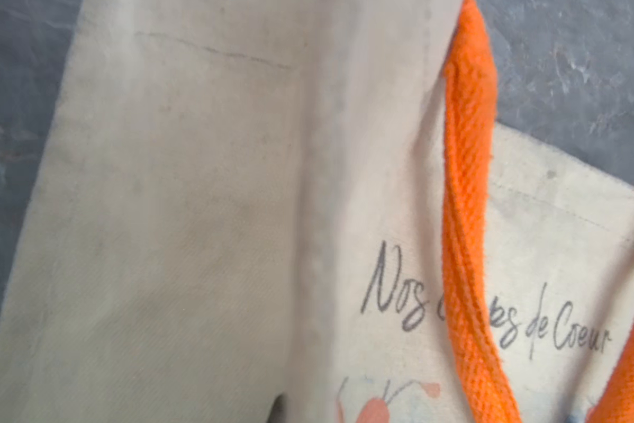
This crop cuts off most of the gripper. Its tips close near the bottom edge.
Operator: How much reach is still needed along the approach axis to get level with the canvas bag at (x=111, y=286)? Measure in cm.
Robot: It's 2.5 cm.
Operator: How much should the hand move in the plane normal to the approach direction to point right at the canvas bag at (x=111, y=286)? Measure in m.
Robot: It's 0.056 m left and 0.021 m up in the gripper's frame.
